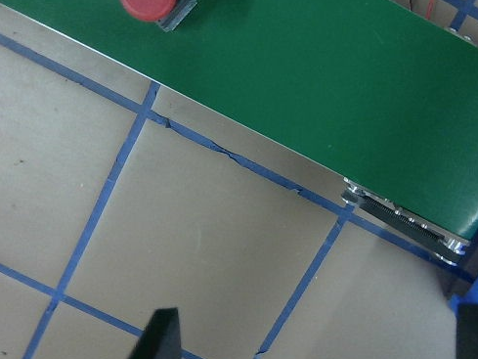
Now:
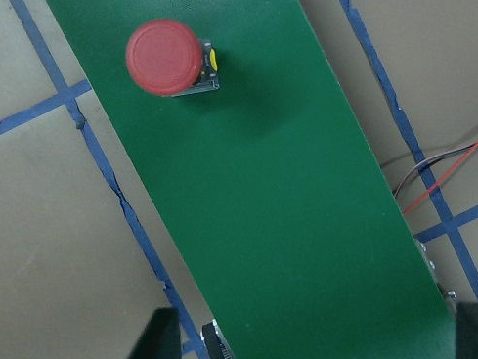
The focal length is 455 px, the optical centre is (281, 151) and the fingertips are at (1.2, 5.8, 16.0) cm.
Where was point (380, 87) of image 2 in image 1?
out of view
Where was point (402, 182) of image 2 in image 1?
[409, 0]
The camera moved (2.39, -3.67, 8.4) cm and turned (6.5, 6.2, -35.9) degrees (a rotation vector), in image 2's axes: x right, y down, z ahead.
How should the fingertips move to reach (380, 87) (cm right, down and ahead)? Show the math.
In image 1: out of view, so can't triangulate
Estimated depth ~ 36.8 cm
Right of the camera = (x - centre x) * depth / focal length = (380 - 281) * 36.8 / 455 = 8.0 cm
Down from the camera = (y - centre y) * depth / focal length = (87 - 151) * 36.8 / 455 = -5.2 cm
From the fingertips = (right, down, depth) - fingertips = (8.0, -5.2, 36.8) - (1.2, 5.8, 16.0) = (6.8, -11.0, 20.8) cm
Would the fingertips close on that exact spot? no
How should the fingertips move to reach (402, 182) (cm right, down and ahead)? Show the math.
In image 1: (409, 0)
Lens distortion: small
Corrected for the turn = (409, 0) rotated by (-6.5, -6.2, 35.9) degrees = (403, 139)
Disparity in y = 139 - 182 = -43 px
Pixels from centre = 139 - 151 = -12 px
Depth = (focal length * move down - pixels from centre * move ahead) / disparity = (455 * (-3.67) - (-12) * 8.4) / (-43) = (-1669.85 - (-100.8)) / (-43) = -1569.05 / (-43) = 36.5 cm
Right of the camera = (x - centre x) * depth / focal length = (402 - 281) * 36.5 / 455 = 9.7 cm
Down from the camera = (y - centre y) * depth / focal length = (182 - 151) * 36.5 / 455 = 2.5 cm
From the fingertips = (right, down, depth) - fingertips = (9.7, 2.5, 36.5) - (1.2, 5.8, 16.0) = (8.5, -3.3, 20.5) cm
Would the fingertips close on that exact spot? no
